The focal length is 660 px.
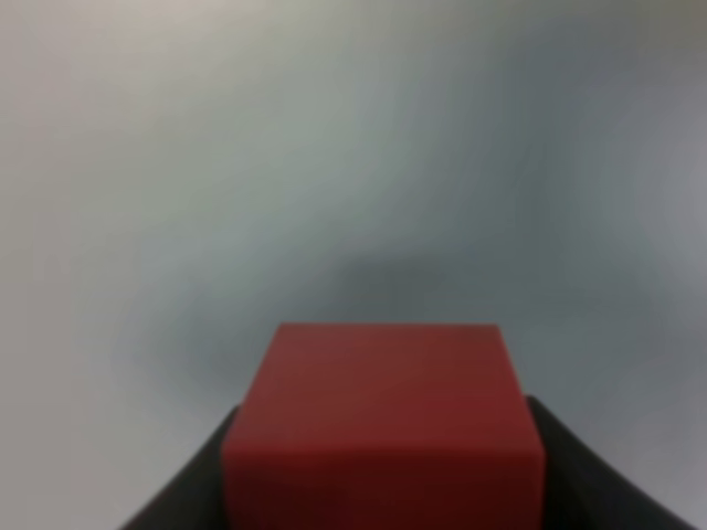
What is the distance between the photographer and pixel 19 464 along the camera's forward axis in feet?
0.543

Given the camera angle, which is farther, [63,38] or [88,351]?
[88,351]

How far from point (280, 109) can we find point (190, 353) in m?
0.061

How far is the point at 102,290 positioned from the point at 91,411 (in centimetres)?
3.2

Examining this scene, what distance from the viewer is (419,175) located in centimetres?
14.6

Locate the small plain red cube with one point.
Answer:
[382, 426]

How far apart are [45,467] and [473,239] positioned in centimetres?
11.9

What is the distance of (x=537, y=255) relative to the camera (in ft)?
0.511

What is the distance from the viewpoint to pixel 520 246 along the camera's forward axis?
15.5cm

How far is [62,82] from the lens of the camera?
133 mm

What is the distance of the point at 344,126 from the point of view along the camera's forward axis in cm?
14.1

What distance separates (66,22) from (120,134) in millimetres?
23

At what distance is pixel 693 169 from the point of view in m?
0.151

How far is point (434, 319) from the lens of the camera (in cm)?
16.3

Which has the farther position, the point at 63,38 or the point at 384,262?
the point at 384,262

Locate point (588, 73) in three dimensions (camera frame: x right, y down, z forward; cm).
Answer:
(5.0, -4.1, 14.1)

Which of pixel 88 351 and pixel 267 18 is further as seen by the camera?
pixel 88 351

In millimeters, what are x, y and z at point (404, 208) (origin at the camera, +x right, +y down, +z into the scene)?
(12, -14, 149)
